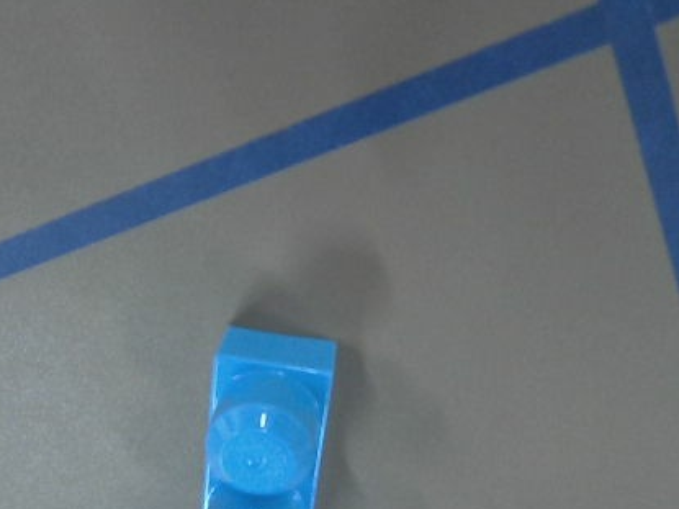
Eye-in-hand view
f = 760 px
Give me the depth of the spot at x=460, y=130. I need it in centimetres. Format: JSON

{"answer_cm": 19.3}

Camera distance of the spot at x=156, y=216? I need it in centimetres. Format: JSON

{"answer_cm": 20.4}

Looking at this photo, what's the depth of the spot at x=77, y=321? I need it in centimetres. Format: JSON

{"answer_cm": 21.6}

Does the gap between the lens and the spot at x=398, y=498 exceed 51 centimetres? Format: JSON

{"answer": false}

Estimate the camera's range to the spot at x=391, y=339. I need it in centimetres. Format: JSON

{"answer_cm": 21.5}

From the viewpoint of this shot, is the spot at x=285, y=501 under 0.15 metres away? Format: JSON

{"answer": false}

